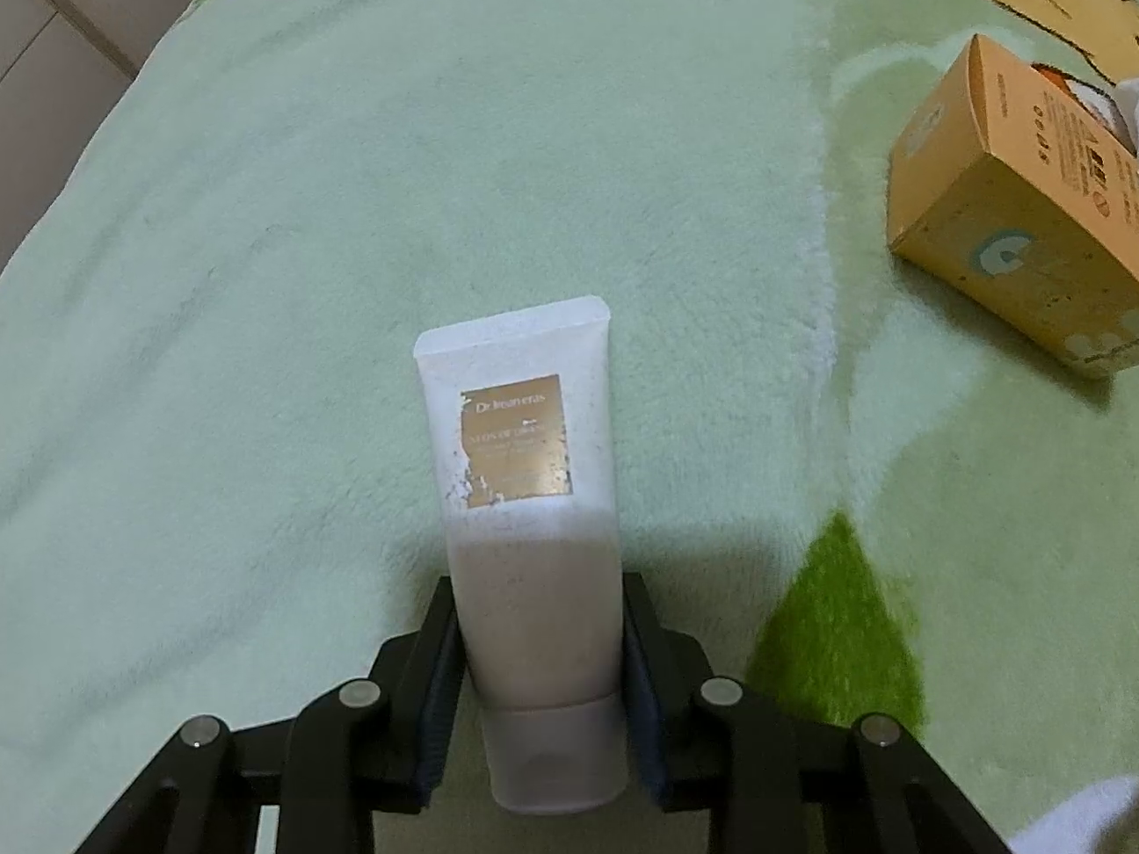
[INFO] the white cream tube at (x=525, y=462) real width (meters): 0.031
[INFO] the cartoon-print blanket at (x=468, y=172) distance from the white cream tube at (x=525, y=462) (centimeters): 7.4
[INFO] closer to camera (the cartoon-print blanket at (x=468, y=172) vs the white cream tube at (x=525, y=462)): white cream tube
